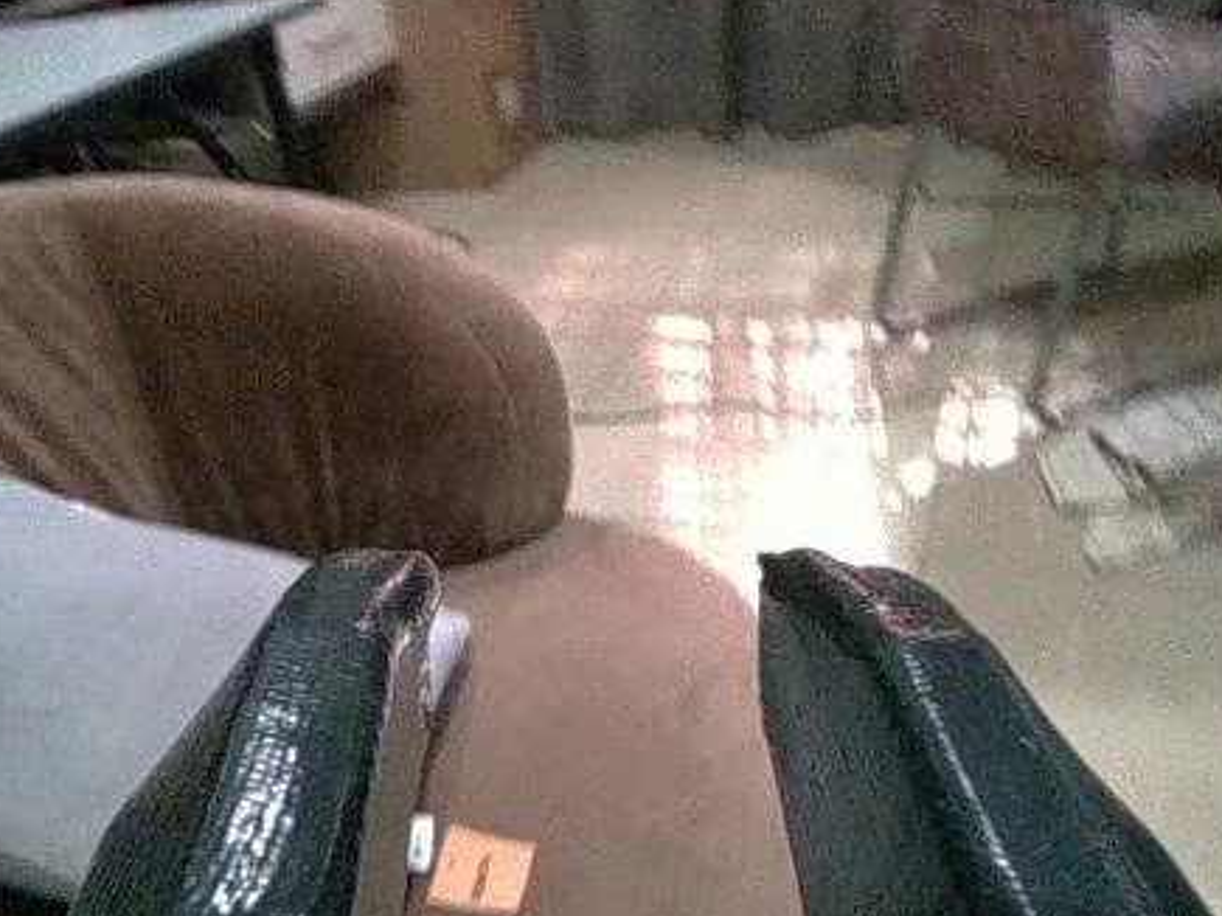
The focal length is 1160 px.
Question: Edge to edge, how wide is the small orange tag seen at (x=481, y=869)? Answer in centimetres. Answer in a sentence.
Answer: It measures about 4.6 centimeters.

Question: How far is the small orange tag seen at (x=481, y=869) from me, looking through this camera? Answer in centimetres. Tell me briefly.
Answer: Approximately 58.6 centimeters.

